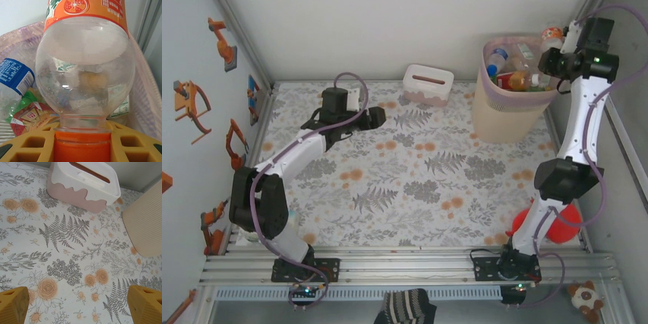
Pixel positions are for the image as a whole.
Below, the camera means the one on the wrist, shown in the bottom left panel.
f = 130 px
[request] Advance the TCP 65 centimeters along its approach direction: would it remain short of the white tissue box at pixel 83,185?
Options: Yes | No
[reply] No
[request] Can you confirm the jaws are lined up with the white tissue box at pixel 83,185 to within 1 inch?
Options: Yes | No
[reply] No
